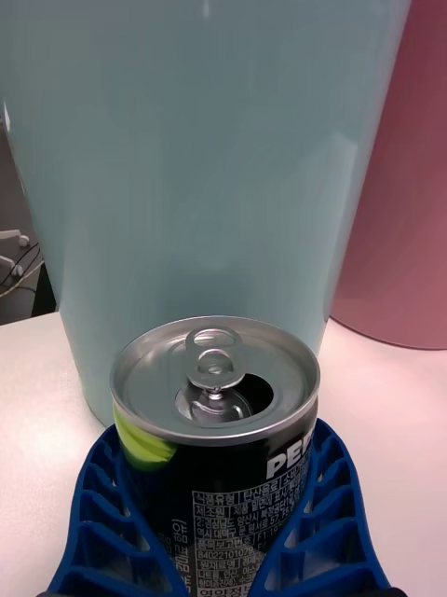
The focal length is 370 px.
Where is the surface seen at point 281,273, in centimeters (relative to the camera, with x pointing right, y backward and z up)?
(2.1, -13.1, 1.0)

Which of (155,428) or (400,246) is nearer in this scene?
(155,428)

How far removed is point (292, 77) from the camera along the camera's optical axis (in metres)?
0.094

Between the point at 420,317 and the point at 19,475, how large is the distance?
0.836 feet

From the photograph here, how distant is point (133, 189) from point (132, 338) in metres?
0.060

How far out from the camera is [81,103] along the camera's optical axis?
3.78 inches

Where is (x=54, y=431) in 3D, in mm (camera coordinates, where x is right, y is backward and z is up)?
(-92, -199, -72)

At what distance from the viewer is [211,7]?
0.266 feet

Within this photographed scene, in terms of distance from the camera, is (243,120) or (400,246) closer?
(243,120)

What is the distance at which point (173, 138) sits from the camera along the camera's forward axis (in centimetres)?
9.7

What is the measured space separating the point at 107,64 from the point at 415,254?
20.2cm

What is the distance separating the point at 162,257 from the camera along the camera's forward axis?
119mm

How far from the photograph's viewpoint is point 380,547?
0.505ft

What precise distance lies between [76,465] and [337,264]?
0.525ft

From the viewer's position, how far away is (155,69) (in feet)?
0.289

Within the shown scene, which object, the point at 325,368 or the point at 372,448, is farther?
the point at 325,368

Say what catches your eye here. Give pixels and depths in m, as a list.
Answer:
- can (219, 438): 0.081 m

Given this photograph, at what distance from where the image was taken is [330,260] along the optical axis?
148mm
